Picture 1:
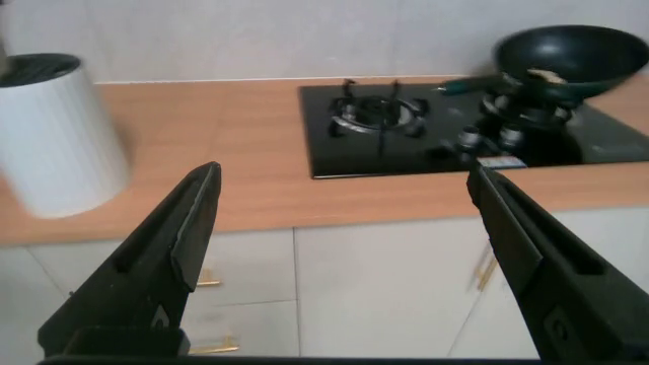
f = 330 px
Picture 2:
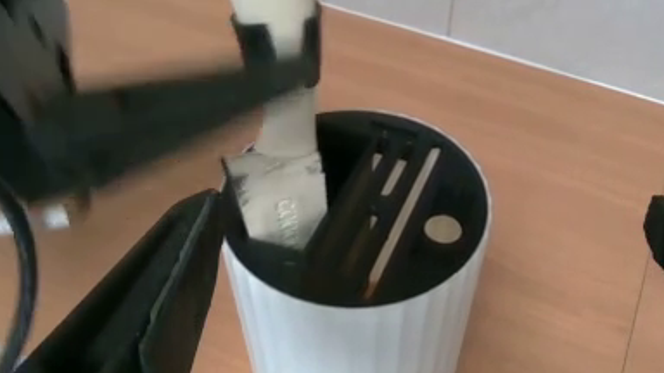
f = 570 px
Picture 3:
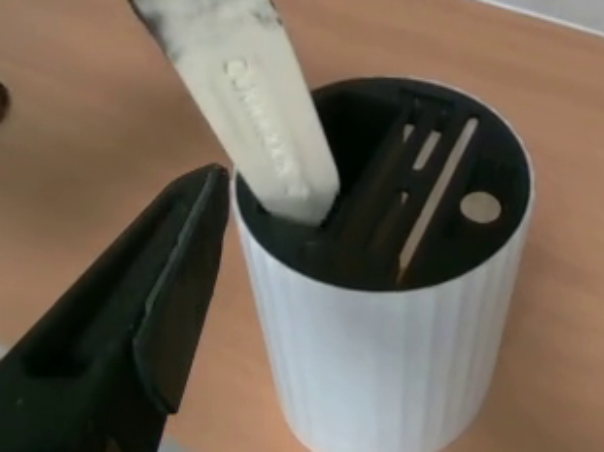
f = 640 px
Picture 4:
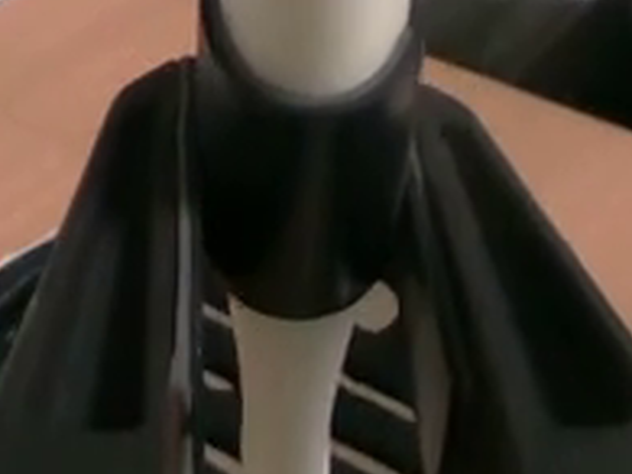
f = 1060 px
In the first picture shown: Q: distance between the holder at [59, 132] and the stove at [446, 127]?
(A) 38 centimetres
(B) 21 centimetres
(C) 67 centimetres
(C) 67 centimetres
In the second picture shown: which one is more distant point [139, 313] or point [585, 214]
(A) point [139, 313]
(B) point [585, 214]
(B) point [585, 214]
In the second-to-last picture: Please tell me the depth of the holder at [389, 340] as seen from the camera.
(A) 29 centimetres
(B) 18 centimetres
(A) 29 centimetres
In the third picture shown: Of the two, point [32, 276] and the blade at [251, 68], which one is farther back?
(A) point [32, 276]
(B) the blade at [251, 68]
(A) point [32, 276]
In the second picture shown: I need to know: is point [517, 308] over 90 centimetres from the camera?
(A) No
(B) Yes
(A) No
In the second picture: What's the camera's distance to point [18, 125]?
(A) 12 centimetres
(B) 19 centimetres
(B) 19 centimetres
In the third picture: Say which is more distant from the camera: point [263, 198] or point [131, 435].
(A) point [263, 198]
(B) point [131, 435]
(A) point [263, 198]
